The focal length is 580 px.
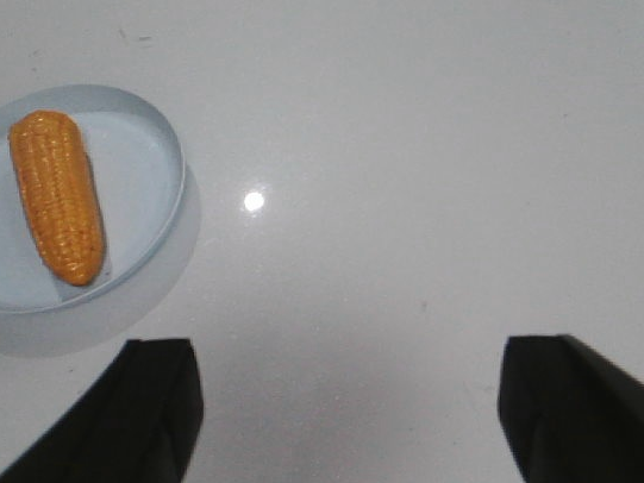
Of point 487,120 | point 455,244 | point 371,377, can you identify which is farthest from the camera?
point 487,120

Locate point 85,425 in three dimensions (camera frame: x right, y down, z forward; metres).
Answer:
(-0.035, 0.027, 0.088)

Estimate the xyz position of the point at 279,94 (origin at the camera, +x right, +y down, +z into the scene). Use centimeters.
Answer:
(-3.4, -11.7, 46.4)

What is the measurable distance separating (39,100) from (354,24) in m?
0.258

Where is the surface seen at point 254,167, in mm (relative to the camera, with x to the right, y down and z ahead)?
(-50, -55, 435)

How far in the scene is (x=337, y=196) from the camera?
1.373ft

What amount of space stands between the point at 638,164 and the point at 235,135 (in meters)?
0.296

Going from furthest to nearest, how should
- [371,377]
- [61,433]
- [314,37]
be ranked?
1. [314,37]
2. [371,377]
3. [61,433]

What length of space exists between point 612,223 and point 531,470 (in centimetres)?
34.4

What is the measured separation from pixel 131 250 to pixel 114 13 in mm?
236

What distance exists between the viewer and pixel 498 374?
0.357 metres

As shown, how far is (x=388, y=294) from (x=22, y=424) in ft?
0.775

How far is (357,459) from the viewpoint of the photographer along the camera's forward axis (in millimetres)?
340

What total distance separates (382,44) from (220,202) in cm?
19.2

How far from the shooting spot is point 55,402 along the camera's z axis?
36.6 cm

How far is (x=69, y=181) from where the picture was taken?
39.2 cm

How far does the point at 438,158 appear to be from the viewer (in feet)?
1.404

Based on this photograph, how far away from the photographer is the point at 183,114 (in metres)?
0.461

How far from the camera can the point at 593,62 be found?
18.10 inches

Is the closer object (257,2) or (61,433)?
(61,433)

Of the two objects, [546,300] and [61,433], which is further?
[546,300]

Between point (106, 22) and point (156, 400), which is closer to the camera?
point (156, 400)

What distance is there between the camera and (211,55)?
1.596ft
